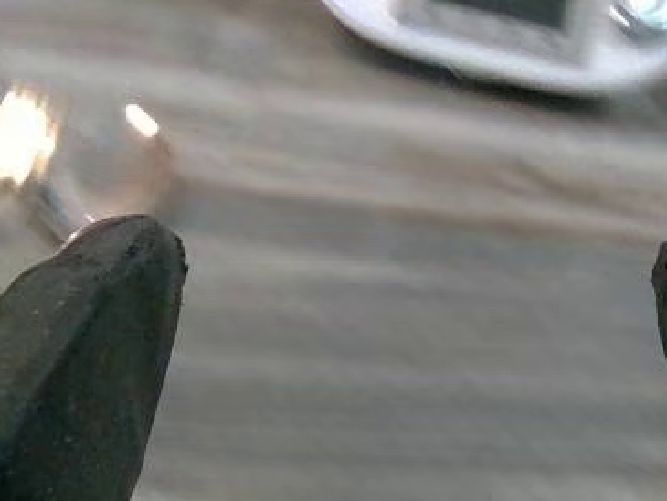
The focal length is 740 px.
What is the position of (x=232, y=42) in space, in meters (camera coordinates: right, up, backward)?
(-0.062, 0.128, -0.461)

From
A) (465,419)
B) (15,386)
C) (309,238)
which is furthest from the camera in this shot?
(309,238)

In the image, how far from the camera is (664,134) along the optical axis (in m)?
0.458

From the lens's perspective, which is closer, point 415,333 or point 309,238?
point 415,333

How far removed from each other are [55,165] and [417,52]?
24.5 centimetres

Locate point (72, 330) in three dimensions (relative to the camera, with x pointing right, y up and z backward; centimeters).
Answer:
(-2.4, -0.7, -7.1)

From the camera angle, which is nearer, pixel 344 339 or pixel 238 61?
pixel 344 339

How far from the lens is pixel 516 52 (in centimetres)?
44.9

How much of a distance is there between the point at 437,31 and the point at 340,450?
0.326 meters

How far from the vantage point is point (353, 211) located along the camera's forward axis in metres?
0.303

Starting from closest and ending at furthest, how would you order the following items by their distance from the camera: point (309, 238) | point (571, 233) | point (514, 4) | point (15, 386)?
1. point (15, 386)
2. point (309, 238)
3. point (571, 233)
4. point (514, 4)

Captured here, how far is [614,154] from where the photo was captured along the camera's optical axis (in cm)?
41.1

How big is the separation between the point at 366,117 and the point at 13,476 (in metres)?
0.345

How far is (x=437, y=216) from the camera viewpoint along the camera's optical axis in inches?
12.21

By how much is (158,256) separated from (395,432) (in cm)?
12.3

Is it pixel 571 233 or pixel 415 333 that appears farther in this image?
pixel 571 233

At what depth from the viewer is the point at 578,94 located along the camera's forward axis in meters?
0.492

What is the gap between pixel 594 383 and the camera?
9.11 inches

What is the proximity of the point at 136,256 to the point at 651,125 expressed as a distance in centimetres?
45.2

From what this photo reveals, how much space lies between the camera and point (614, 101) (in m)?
0.496

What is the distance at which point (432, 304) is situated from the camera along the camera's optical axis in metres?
0.254

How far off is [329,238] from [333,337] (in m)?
0.059

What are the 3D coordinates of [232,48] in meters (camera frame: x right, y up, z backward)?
(-0.061, 0.123, -0.454)
